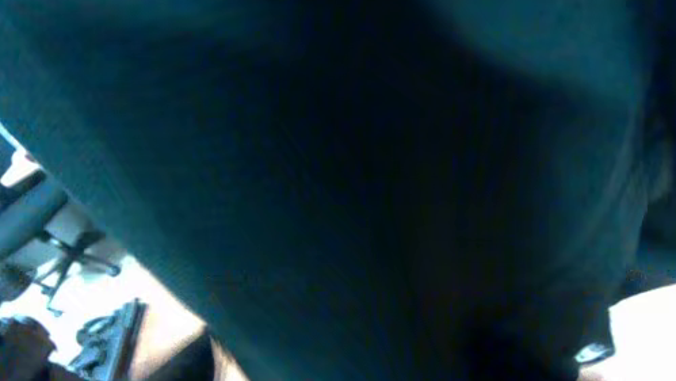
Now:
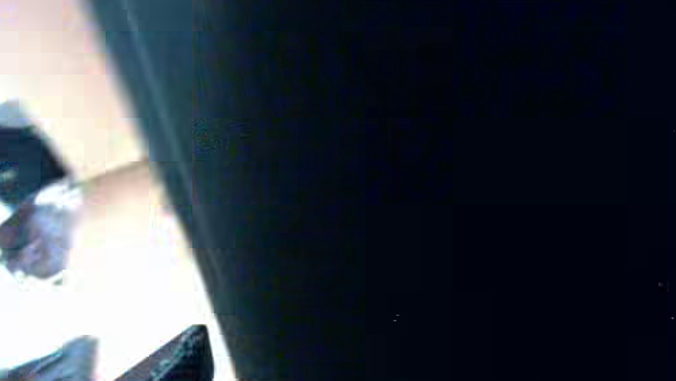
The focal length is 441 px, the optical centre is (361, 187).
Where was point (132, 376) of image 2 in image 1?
on the gripper
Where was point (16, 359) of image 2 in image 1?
[90, 320]
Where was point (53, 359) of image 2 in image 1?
[107, 321]
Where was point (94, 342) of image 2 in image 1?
[144, 306]
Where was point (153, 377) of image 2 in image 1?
on the gripper
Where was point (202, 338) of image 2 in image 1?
on the gripper
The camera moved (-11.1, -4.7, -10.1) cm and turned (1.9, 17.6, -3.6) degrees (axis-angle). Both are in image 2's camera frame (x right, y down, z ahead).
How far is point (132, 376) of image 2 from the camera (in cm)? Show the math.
Same point in image 1: it moves with the camera, so can't triangulate
Depth ≈ 6.8 cm
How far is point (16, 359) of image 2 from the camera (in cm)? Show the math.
Same point in image 1: (90, 320)
Lens distortion: small
Corrected for the turn = (90, 320) rotated by (-1.9, -17.6, 3.6) degrees = (-168, 352)
Shift in x = -168 - 16 = -184 px
Pixels from centre = -168 - 361 = -529 px
Depth = (focal length · move right - pixels from centre · move ahead) / shift = (441 · (-11.1) - (-529) · (-10.1)) / (-184) = (-4895.1 - 5342.9) / (-184) = -10238 / (-184) = 55.6 cm
